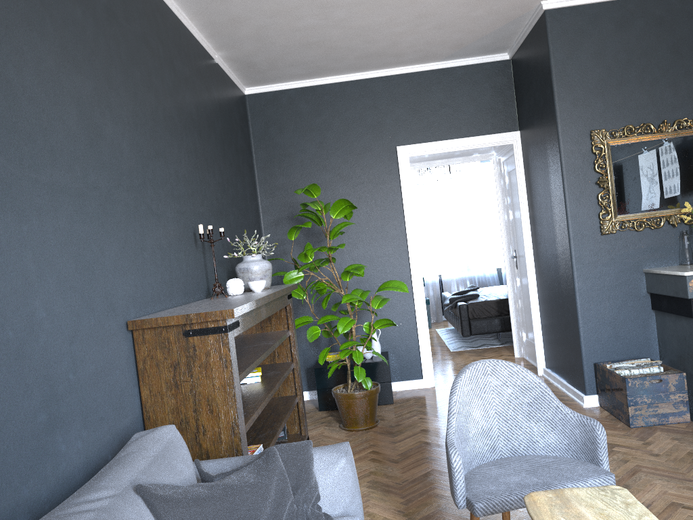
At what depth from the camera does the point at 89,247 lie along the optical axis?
2280 millimetres

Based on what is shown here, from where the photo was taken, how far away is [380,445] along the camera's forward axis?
13.6 ft

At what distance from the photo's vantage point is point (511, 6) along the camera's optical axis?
173 inches

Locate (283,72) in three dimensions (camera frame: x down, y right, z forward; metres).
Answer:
(-1.75, -0.56, 5.31)

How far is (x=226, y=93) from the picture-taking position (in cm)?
490

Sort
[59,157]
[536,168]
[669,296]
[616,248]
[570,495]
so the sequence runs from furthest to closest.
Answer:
1. [536,168]
2. [616,248]
3. [669,296]
4. [59,157]
5. [570,495]

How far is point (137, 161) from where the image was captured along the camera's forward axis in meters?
2.85

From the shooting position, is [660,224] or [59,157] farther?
[660,224]

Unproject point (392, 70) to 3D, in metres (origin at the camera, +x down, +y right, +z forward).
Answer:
(-1.85, 0.43, 5.59)

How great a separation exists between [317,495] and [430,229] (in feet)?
27.1

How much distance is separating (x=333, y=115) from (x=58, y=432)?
4.29 m

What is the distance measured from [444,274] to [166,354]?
8.01 metres

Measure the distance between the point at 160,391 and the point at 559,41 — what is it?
3718 millimetres

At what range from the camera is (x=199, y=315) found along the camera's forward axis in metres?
2.47

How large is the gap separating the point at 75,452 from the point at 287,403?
2.18 metres

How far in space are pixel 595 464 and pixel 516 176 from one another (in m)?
4.07

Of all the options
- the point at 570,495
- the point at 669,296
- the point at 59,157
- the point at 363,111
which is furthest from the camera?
the point at 363,111

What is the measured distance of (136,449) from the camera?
2003 mm

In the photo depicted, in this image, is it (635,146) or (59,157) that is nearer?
(59,157)

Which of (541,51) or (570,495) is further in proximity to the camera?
(541,51)

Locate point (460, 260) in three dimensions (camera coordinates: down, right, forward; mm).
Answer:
(-156, 1921, 10107)

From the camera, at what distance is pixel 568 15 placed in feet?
14.4

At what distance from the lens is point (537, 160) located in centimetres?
505
